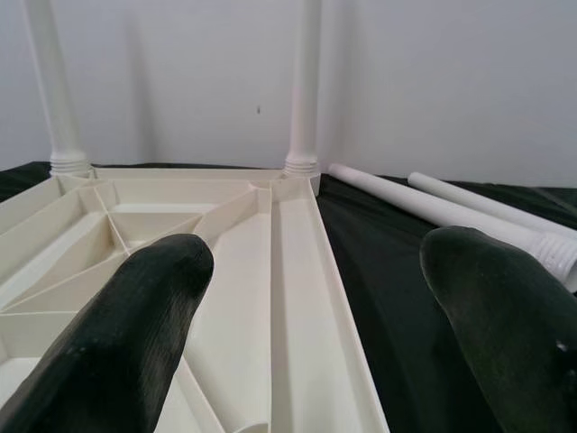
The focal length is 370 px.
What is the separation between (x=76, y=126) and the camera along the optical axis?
1.612 feet

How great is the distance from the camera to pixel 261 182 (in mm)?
488

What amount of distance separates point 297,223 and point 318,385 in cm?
23.0

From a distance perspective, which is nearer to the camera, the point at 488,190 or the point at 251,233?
the point at 251,233

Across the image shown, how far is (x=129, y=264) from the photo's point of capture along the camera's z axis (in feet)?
0.25

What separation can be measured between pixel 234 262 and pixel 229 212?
9.2 cm

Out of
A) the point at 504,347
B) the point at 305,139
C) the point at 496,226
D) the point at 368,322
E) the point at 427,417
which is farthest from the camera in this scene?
the point at 305,139

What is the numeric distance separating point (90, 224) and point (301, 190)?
25.9 cm

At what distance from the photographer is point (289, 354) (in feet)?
0.70

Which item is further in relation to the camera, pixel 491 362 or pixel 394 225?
pixel 394 225

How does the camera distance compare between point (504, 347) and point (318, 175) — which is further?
point (318, 175)

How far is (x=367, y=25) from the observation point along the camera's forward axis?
0.54 meters

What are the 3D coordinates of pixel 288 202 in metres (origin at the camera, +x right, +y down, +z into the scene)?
(-0.002, -0.012, 0.480)

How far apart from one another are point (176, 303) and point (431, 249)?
6.5 cm

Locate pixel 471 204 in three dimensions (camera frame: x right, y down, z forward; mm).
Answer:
(229, -9, 459)

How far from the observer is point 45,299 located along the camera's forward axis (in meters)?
0.25

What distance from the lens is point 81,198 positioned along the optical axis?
0.45m

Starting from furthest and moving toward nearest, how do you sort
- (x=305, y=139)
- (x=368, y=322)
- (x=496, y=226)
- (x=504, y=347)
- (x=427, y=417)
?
(x=305, y=139)
(x=496, y=226)
(x=368, y=322)
(x=427, y=417)
(x=504, y=347)

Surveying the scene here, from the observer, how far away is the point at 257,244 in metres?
0.36

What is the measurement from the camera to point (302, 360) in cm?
21.0

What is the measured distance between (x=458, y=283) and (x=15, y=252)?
383mm

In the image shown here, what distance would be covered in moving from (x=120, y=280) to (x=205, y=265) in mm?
27

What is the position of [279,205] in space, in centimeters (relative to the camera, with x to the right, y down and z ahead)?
(-1.2, -0.8, 47.3)
